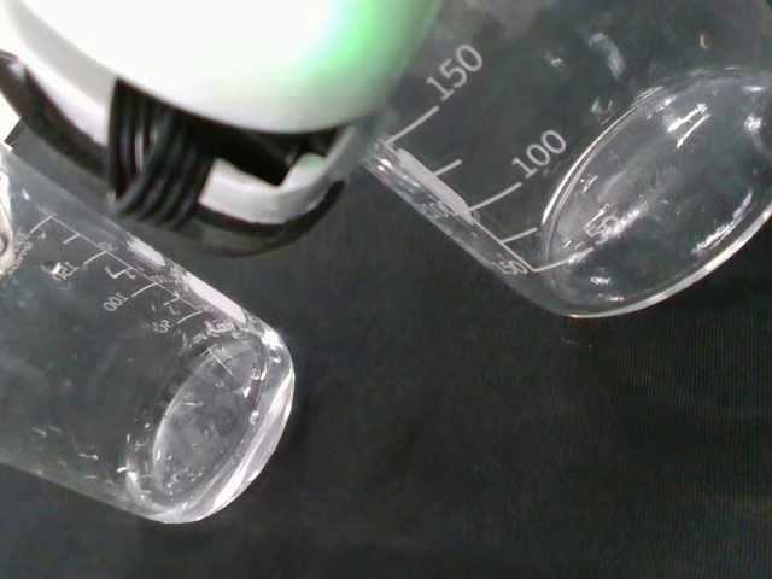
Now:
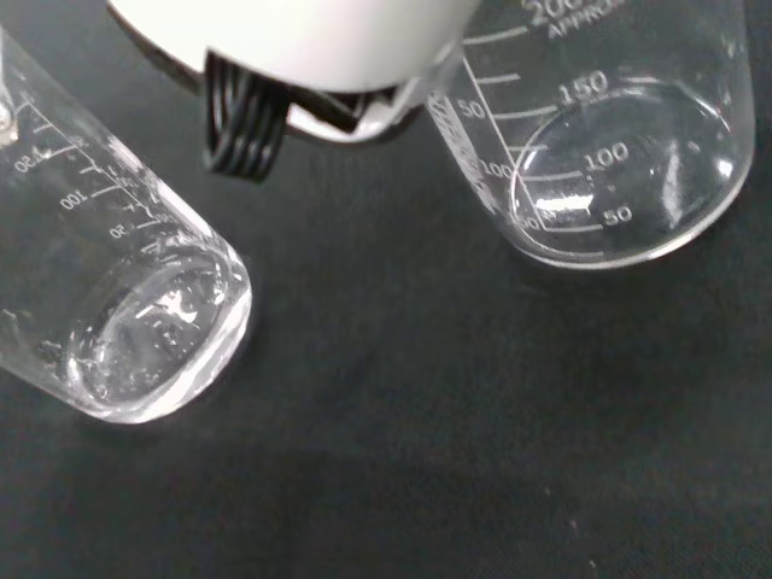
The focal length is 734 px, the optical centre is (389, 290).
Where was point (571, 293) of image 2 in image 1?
[620, 344]
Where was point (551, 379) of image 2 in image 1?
[607, 445]
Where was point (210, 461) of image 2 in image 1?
[260, 560]
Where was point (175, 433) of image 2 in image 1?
[227, 531]
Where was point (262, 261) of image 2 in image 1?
[304, 340]
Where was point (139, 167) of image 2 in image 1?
[162, 264]
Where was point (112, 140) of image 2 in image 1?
[134, 241]
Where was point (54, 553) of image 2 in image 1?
out of view
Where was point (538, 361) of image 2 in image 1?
[591, 425]
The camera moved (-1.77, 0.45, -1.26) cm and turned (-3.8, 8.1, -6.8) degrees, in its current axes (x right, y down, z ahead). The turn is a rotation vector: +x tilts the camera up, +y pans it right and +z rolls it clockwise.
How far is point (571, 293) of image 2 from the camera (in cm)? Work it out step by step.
In image 1: (620, 344)
Lens distortion: small
Without the rotation = (620, 344) rotated by (3.8, -8.1, 6.8) degrees = (505, 314)
Disparity in x = 505 − 571 = -66 px
Pixels from centre = 505 − 389 = 116 px
Depth = (focal length × move right − pixels from centre × move ahead) / disparity = (734 × (-1.77) − 116 × (-1.26)) / (-66) = (-1299.18 − (-146.16)) / (-66) = -1153.02 / (-66) = 17.5 cm
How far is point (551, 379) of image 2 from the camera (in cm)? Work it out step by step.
In image 1: (607, 445)
Lens distortion: small
Without the rotation = (607, 445) rotated by (3.8, -8.1, 6.8) degrees = (480, 409)
Disparity in x = 480 − 551 = -71 px
Pixels from centre = 480 − 389 = 91 px
Depth = (focal length × move right − pixels from centre × move ahead) / disparity = (734 × (-1.77) − 91 × (-1.26)) / (-71) = (-1299.18 − (-114.66)) / (-71) = -1184.52 / (-71) = 16.7 cm
